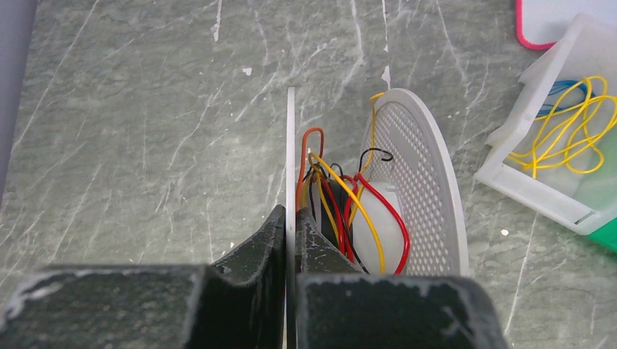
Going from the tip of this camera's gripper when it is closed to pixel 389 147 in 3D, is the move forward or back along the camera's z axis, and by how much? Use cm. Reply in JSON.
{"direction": "forward", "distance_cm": 5.1}

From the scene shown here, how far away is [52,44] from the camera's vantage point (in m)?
0.45

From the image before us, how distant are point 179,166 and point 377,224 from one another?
0.30 metres

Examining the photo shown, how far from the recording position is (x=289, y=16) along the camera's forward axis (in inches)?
16.57

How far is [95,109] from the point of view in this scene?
16.53 inches

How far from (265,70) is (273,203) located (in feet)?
0.57

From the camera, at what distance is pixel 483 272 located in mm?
340

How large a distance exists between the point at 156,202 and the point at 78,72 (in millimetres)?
226

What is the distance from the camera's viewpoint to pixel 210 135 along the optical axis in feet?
1.31

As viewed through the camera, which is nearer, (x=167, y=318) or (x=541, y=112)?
(x=167, y=318)

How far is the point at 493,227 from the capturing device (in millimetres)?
348

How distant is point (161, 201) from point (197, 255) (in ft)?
0.27

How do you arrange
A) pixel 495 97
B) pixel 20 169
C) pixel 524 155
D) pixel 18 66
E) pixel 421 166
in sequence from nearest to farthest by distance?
1. pixel 421 166
2. pixel 524 155
3. pixel 495 97
4. pixel 20 169
5. pixel 18 66

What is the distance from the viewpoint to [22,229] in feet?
1.30

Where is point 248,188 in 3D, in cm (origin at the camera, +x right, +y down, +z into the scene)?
(-7.2, 1.5, 38.1)

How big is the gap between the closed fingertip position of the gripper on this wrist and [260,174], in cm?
24.0

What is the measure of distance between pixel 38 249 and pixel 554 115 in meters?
0.65

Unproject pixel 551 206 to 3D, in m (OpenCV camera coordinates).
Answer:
(0.245, 0.031, 0.312)

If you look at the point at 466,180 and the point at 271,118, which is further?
the point at 271,118

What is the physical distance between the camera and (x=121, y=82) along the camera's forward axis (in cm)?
42.5

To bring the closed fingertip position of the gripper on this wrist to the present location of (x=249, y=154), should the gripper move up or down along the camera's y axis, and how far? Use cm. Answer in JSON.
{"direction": "up", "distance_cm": 4.5}

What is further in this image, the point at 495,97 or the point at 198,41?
the point at 198,41

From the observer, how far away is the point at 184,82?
0.42m

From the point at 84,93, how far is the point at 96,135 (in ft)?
0.22

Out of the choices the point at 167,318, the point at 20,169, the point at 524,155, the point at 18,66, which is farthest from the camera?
the point at 18,66

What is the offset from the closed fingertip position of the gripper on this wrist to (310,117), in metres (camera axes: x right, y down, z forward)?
(0.009, -0.091, 0.242)

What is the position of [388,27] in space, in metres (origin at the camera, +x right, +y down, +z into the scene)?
(0.104, -0.193, 0.405)
